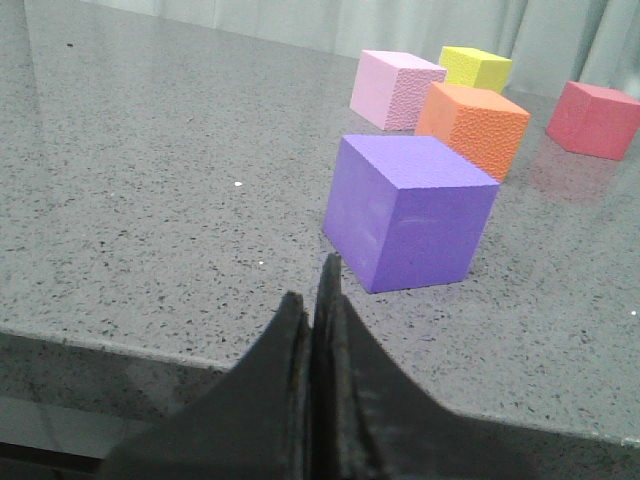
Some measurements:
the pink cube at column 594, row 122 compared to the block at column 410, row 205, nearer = the block
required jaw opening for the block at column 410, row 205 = 82 millimeters
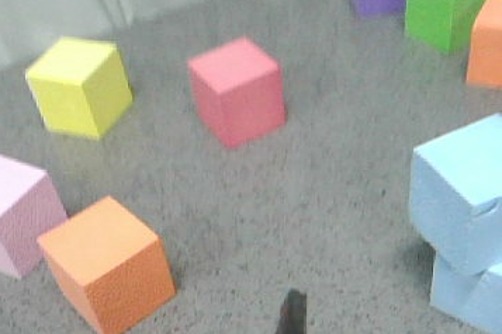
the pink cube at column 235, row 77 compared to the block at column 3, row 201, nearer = the block
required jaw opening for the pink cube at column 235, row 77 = 83 millimeters
